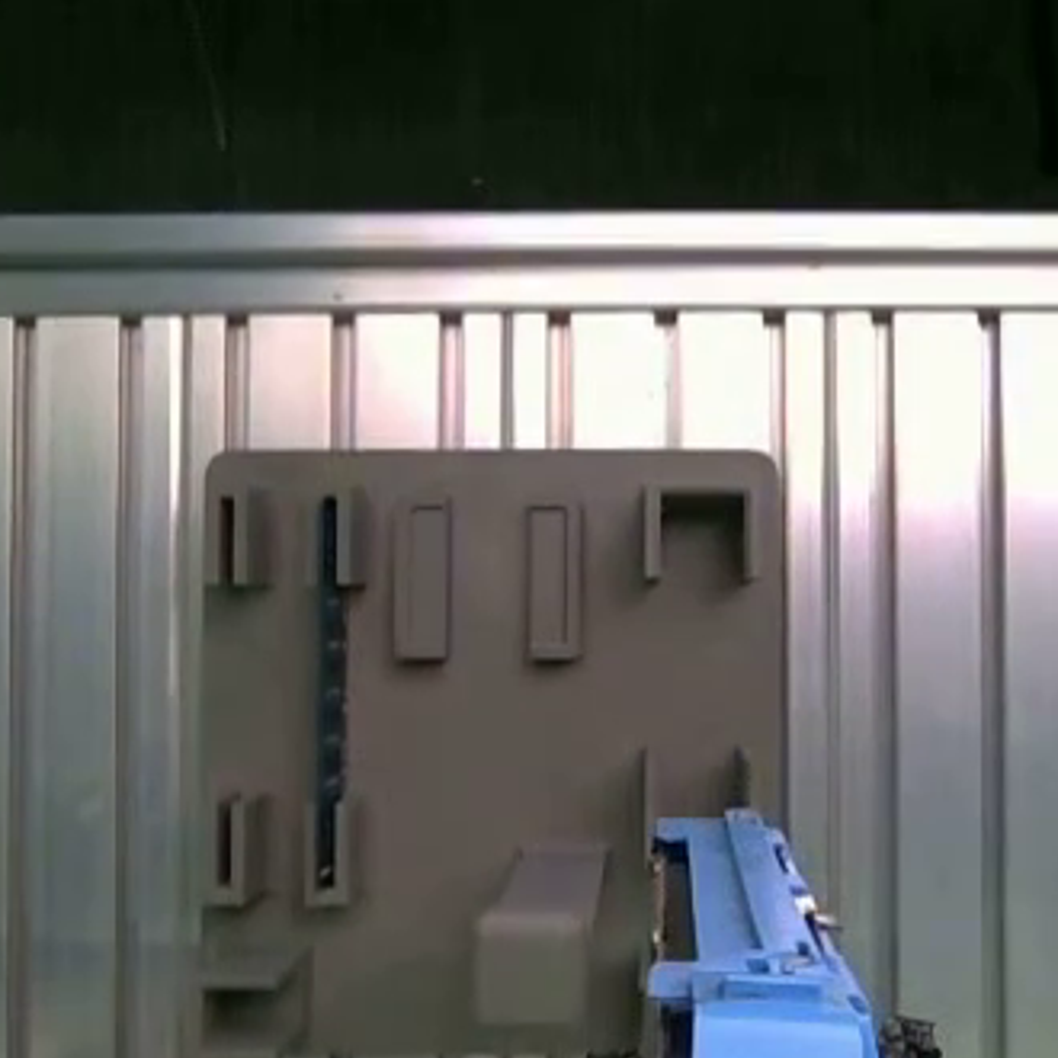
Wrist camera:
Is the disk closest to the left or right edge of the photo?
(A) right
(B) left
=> A
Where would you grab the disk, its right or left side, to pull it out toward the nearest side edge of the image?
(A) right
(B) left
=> A
